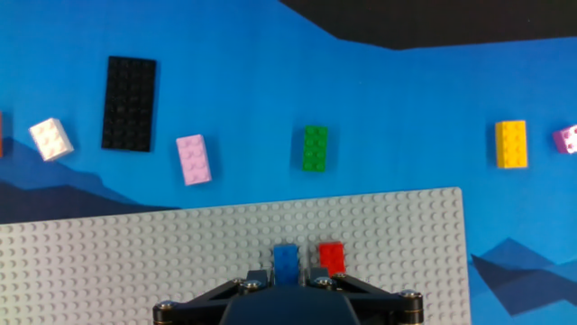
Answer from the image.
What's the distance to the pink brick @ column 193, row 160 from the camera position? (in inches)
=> 10.8in
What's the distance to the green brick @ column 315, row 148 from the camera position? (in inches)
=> 10.9in
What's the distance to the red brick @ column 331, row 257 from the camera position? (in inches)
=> 10.9in
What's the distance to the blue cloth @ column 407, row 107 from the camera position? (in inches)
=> 11.3in
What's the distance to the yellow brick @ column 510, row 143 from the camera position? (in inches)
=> 11.1in
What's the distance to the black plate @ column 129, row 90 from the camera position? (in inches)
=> 11.0in
